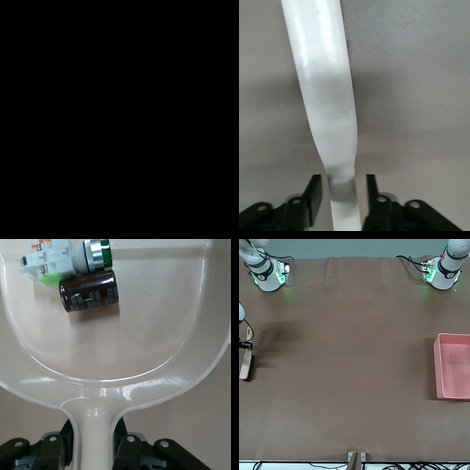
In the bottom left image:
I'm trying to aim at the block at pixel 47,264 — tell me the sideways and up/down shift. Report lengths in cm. 4.5 left, 14.9 up
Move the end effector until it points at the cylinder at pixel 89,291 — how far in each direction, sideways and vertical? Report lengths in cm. 0.7 left, 12.4 up
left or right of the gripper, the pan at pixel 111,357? right
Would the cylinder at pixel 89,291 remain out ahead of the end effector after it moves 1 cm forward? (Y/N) Y
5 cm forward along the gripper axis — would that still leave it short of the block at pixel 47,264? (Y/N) N
